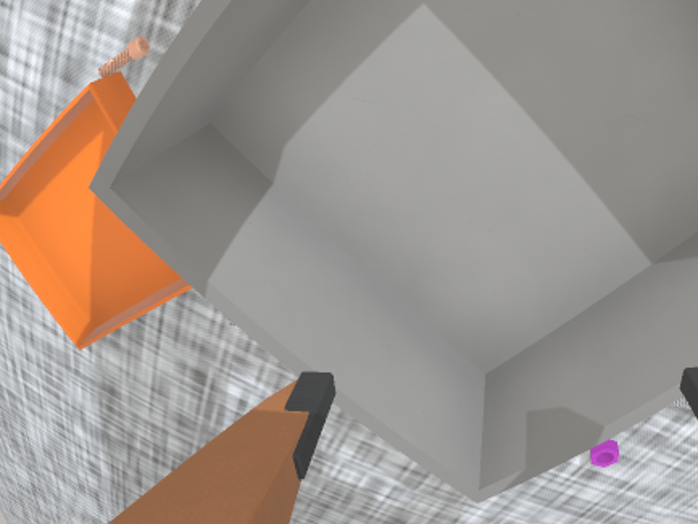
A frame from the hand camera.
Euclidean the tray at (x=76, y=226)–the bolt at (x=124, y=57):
11 centimetres
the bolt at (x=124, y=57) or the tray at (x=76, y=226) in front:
the bolt
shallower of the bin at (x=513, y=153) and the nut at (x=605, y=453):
the bin
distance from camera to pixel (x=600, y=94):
17 centimetres
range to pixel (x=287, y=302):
19 centimetres
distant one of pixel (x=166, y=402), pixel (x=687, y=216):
pixel (x=166, y=402)
